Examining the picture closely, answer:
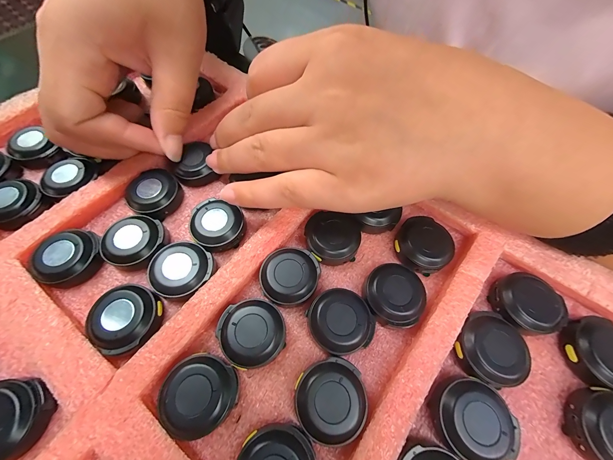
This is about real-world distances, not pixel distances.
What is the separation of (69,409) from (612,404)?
21.6 cm

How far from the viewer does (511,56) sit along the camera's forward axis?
5.92 inches

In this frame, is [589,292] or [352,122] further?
[589,292]

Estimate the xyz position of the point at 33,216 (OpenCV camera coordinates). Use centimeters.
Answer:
(-15.1, -0.7, 14.2)

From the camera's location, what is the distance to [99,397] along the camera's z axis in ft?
0.336

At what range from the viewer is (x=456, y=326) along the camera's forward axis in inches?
4.65

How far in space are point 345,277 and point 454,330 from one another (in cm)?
5.5

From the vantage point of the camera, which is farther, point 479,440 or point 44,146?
point 44,146

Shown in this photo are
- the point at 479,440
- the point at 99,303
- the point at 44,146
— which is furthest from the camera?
the point at 44,146

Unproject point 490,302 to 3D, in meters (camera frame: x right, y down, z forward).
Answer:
(0.095, 0.038, 0.133)

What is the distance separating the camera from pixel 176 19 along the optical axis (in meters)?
0.129

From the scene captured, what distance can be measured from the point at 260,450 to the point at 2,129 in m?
0.245

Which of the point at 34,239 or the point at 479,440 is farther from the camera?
the point at 34,239

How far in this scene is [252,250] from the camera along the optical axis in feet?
0.440

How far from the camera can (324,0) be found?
2.081m

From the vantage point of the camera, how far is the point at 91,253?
5.19 inches

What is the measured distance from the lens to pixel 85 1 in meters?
0.108

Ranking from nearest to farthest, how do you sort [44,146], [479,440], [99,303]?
[479,440] < [99,303] < [44,146]

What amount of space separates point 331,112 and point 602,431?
0.543 feet

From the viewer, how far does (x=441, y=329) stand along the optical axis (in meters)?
0.117

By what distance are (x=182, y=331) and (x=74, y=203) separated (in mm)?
97

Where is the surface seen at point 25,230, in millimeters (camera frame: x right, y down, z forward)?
(-145, 0, 133)

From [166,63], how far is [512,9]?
0.191m
